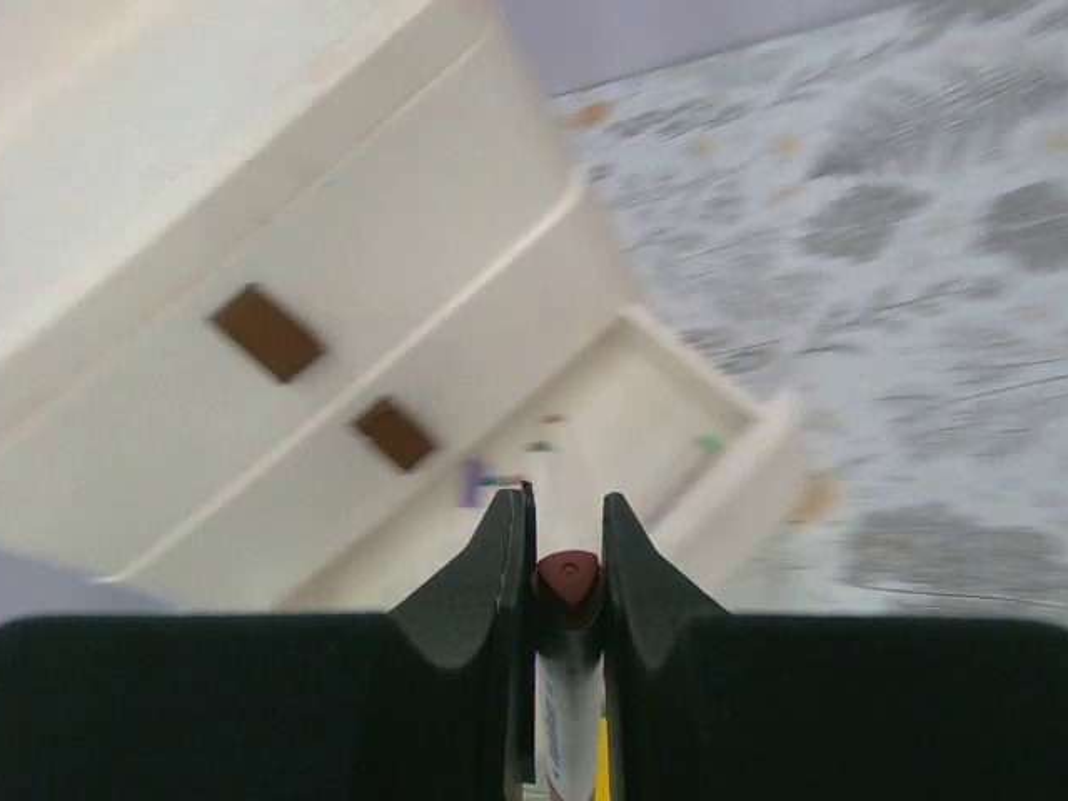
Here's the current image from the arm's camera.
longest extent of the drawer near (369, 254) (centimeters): 25.1
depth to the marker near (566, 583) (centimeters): 12.0
